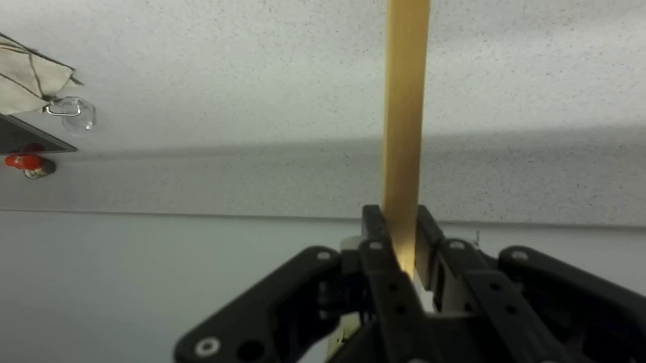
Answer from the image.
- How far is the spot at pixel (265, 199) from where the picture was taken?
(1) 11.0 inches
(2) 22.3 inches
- (2) 22.3 inches
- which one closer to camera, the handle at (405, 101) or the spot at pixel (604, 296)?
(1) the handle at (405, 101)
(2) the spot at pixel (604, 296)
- (2) the spot at pixel (604, 296)
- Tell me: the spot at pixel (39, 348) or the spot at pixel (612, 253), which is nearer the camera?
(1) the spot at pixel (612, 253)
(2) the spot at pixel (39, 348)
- (1) the spot at pixel (612, 253)
